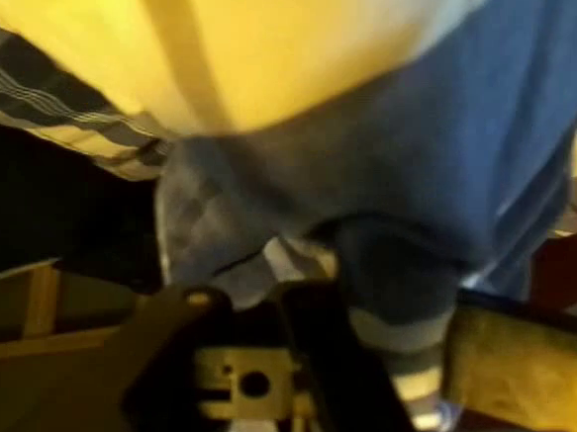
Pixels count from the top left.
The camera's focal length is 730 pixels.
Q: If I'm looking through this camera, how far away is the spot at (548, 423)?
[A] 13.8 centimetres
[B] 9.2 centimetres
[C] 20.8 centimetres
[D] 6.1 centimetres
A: [B] 9.2 centimetres
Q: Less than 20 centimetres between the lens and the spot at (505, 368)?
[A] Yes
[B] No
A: [A] Yes
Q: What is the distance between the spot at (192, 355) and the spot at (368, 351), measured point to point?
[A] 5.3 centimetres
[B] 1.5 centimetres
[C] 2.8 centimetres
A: [C] 2.8 centimetres
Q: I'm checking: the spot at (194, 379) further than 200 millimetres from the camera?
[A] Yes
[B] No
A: [B] No
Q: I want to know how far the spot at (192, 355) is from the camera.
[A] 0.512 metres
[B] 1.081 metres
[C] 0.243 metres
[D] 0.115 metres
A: [D] 0.115 metres
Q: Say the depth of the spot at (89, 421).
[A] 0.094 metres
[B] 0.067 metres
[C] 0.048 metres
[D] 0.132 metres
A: [A] 0.094 metres
